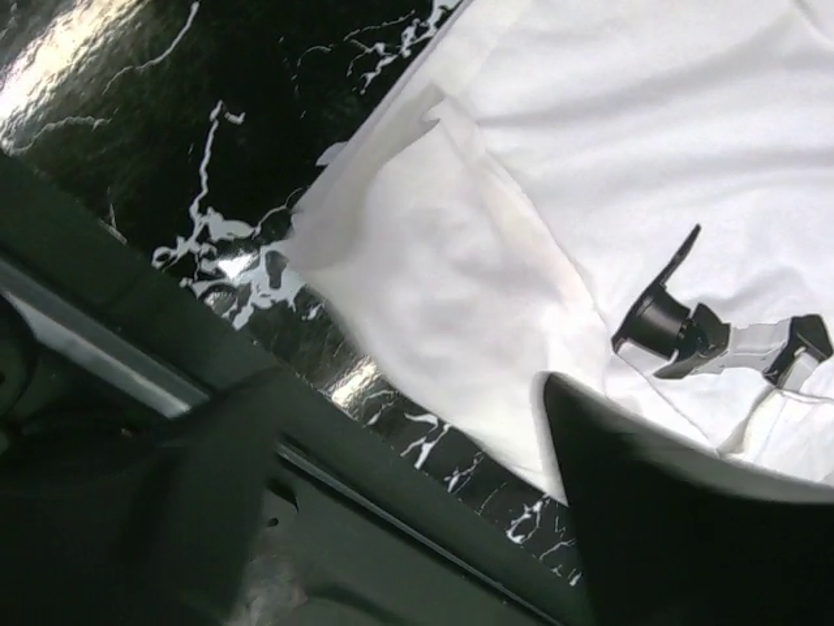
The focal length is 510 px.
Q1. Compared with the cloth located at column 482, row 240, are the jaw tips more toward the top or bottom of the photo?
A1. Bottom

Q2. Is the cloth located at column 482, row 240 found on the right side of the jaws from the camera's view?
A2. Yes

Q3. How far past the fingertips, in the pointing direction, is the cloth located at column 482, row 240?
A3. About 10.2 centimeters

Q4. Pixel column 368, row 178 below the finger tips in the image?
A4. No

